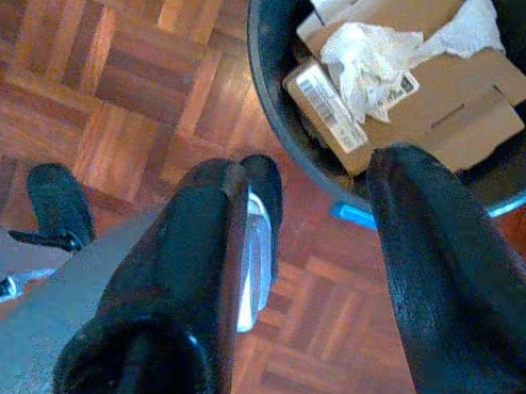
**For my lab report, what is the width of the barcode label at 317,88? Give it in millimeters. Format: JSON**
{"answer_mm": 30}

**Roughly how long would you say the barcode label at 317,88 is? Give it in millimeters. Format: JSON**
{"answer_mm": 102}

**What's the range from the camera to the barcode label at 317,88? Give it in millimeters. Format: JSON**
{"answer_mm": 475}

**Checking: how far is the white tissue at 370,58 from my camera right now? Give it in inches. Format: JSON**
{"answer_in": 19.1}

